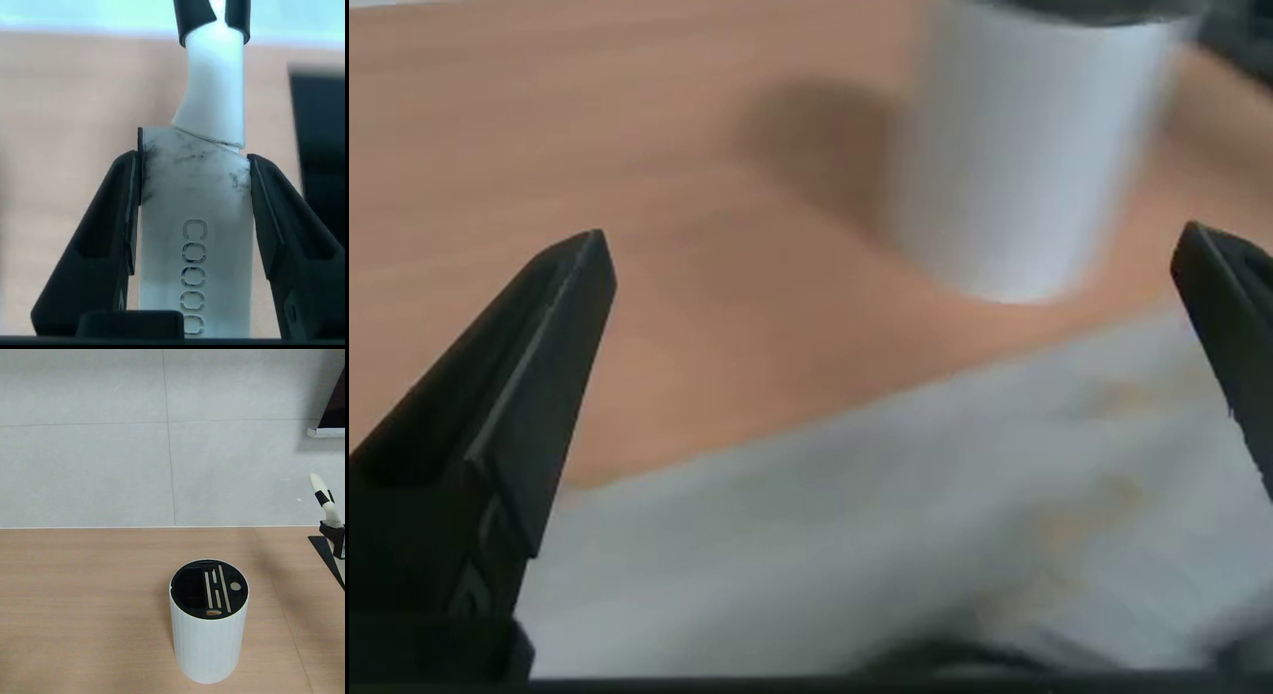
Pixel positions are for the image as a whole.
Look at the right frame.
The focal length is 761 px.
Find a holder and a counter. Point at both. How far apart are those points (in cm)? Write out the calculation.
Holder: pixel (1031, 113), depth ~ 41.4 cm
Counter: pixel (448, 161), depth ~ 56.1 cm
Offset in the image plane ~ 39.8 cm
Depth offset = 56.1 - 41.4 = 14.7 cm
Total distance = sqrt(offset in the image plane**2 + depth offset**2) = sqrt(39.8**2 + 14.7**2) = 42.4 cm
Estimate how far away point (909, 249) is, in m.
0.532
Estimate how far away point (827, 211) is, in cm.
55.7
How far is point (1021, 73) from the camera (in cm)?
40.2
